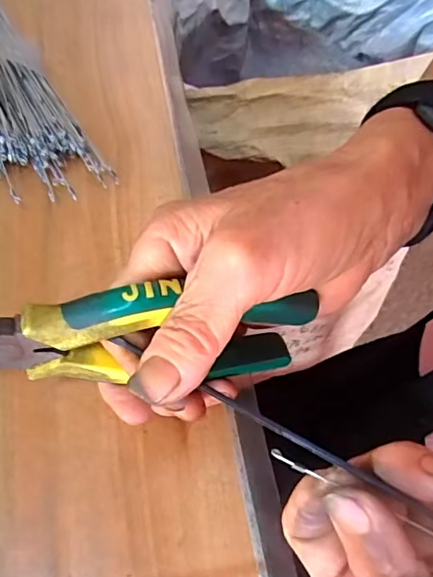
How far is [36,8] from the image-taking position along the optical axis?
0.369m

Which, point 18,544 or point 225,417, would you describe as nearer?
point 18,544

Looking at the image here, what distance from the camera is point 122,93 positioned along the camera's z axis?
347mm

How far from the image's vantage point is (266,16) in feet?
2.287

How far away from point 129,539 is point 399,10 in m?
0.617

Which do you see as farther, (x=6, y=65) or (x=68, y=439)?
(x=6, y=65)

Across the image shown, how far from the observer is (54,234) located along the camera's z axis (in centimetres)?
27.4

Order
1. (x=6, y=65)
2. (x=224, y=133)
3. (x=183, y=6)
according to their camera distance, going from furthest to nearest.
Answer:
1. (x=183, y=6)
2. (x=224, y=133)
3. (x=6, y=65)

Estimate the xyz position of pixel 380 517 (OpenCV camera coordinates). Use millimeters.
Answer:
(53, 78, 166)

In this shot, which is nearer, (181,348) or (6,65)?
(181,348)

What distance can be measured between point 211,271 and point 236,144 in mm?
306

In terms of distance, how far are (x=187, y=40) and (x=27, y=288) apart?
1.564 ft

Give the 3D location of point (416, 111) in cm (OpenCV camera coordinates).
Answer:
(7.6, -6.7, 22.5)

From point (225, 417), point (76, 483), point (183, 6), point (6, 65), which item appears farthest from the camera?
point (183, 6)

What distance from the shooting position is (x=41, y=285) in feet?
0.852

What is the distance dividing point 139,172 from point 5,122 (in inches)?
3.36

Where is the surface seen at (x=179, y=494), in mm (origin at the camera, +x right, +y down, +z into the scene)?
(-18, 96, 215)

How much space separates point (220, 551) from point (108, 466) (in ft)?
0.203

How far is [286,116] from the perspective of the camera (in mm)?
452

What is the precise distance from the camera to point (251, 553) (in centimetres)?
20.7

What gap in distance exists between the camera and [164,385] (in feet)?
0.552

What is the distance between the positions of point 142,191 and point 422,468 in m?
0.215

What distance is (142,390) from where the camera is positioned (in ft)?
0.545
